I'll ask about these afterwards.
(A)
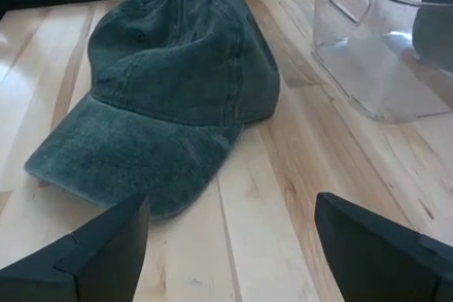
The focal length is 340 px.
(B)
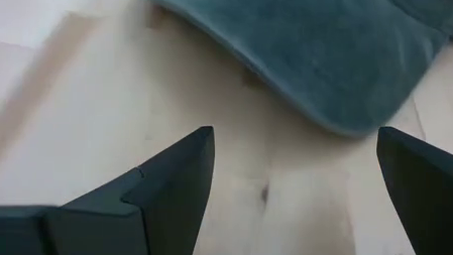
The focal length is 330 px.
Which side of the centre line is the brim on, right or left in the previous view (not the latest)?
left

